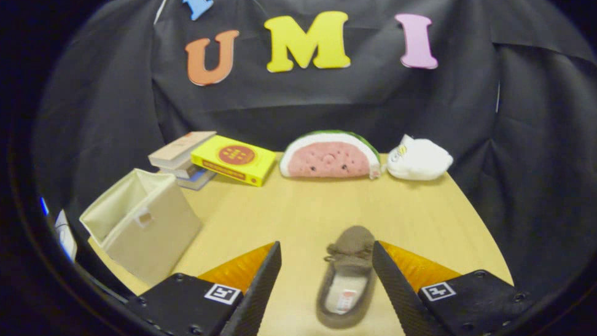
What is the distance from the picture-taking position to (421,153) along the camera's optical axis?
0.480m

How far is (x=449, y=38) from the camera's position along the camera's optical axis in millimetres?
460

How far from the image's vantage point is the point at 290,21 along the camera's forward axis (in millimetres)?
617

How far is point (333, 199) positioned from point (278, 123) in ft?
1.690

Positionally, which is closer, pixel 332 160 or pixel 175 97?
pixel 332 160

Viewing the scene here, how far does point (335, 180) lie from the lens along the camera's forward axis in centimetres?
59.9

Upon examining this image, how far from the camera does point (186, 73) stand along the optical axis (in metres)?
0.844

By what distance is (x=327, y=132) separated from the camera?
0.579 m

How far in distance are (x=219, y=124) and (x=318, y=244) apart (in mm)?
844

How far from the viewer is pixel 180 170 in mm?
587

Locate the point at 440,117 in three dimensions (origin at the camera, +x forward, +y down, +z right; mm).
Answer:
(670, -247, 605)

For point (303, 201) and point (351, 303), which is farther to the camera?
point (303, 201)

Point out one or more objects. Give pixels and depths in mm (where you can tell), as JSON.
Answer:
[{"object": "yellow box", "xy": [233, 160], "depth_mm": 621}, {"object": "cream fabric storage box", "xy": [141, 226]}, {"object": "white plush", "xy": [419, 159], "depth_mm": 480}, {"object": "grey-brown slipper-style shoe", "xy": [348, 279]}, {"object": "watermelon-slice plush", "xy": [330, 156], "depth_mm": 557}, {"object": "wooden table", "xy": [301, 208], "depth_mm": 481}]

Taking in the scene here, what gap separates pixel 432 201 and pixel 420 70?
602 mm

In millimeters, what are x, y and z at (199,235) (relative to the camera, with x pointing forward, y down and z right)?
(392, 179, -235)

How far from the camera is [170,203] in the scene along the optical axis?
0.332 m

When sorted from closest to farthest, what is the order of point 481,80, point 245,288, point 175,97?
point 245,288 < point 481,80 < point 175,97

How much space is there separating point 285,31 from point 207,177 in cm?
73.7
